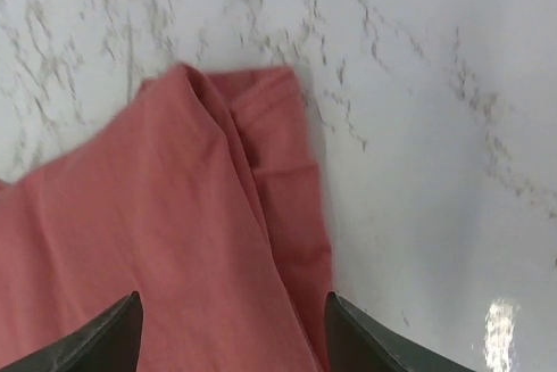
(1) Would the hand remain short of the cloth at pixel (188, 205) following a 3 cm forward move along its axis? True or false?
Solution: True.
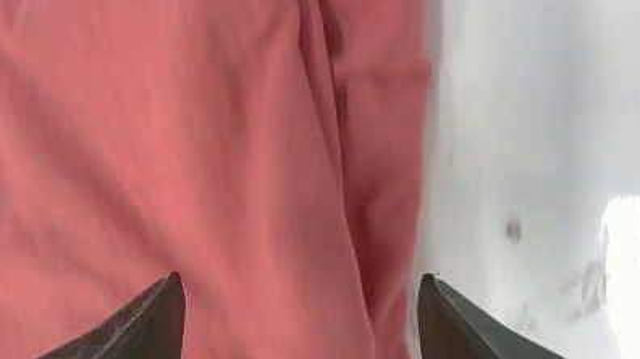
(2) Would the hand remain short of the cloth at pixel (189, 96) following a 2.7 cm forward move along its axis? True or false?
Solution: True.
